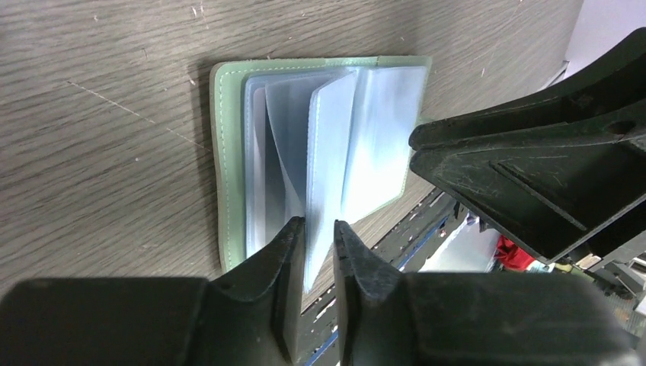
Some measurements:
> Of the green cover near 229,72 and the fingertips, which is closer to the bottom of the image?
the fingertips
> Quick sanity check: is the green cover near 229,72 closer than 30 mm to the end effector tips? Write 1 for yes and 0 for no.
0
